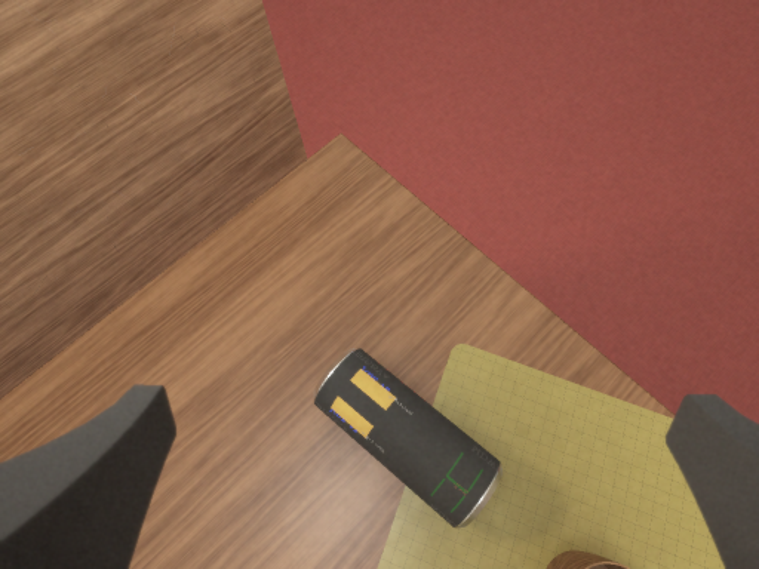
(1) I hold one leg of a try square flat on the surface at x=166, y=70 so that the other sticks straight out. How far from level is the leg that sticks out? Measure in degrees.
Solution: 0 degrees
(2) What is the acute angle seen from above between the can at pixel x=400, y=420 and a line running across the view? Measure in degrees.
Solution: 40 degrees
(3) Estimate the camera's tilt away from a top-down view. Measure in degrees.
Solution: 22 degrees
